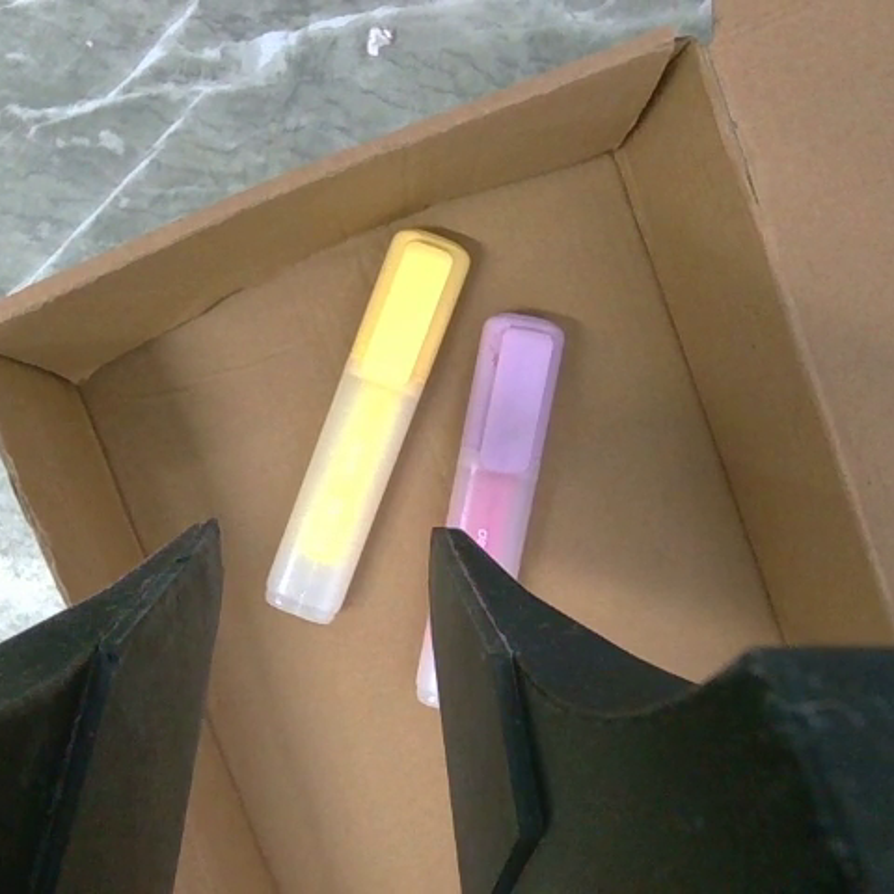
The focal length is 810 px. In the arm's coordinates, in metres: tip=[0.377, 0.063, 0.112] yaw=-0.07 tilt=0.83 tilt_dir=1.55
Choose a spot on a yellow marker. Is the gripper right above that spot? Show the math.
Yellow marker: pixel (416, 287)
Going straight down, the gripper lands at: (355, 493)
Offset right in the image ~ 0.018 m
Offset up in the image ~ 0.058 m
Image right, in the arm's axes = (cos(yaw), sin(yaw)) = (cos(-0.07), sin(-0.07)) = (0.998, -0.070)
Image up, in the arm's axes = (-sin(yaw), cos(yaw)) = (0.070, 0.998)
Move = offset right * image right + offset up * image up = 0.018 * (0.998, -0.070) + 0.058 * (0.070, 0.998) = (0.022, 0.057) m
Goal = tip + move = (0.377, 0.063) + (0.022, 0.057) = (0.399, 0.120) m
Length of the move = sqrt(0.022**2 + 0.057**2) = 0.061 m
Lined up (within 0.02 m)? 0.061 >= 0.02, so no
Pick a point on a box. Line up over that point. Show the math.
Box: pixel (799, 213)
Going straight down, the gripper lands at: (355, 493)
Offset right in the image ~ 0.104 m
Offset up in the image ~ 0.069 m
Image right, in the arm's axes = (cos(yaw), sin(yaw)) = (cos(-0.07), sin(-0.07)) = (0.998, -0.070)
Image up, in the arm's axes = (-sin(yaw), cos(yaw)) = (0.070, 0.998)
Move = offset right * image right + offset up * image up = 0.104 * (0.998, -0.070) + 0.069 * (0.070, 0.998) = (0.109, 0.062) m
Goal = tip + move = (0.377, 0.063) + (0.109, 0.062) = (0.486, 0.125) m
Length of the move = sqrt(0.109**2 + 0.062**2) = 0.125 m
Lined up before moving (within 0.02 m)? 0.125 >= 0.02, so no
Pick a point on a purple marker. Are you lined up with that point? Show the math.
Purple marker: pixel (520, 339)
Going straight down, the gripper lands at: (355, 493)
Offset right in the image ~ 0.047 m
Offset up in the image ~ 0.044 m
Image right, in the arm's axes = (cos(yaw), sin(yaw)) = (cos(-0.07), sin(-0.07)) = (0.998, -0.070)
Image up, in the arm's axes = (-sin(yaw), cos(yaw)) = (0.070, 0.998)
Move = offset right * image right + offset up * image up = 0.047 * (0.998, -0.070) + 0.044 * (0.070, 0.998) = (0.050, 0.041) m
Goal = tip + move = (0.377, 0.063) + (0.050, 0.041) = (0.427, 0.104) m
Length of the move = sqrt(0.050**2 + 0.041**2) = 0.065 m
Lined up (within 0.02 m)? 0.065 >= 0.02, so no
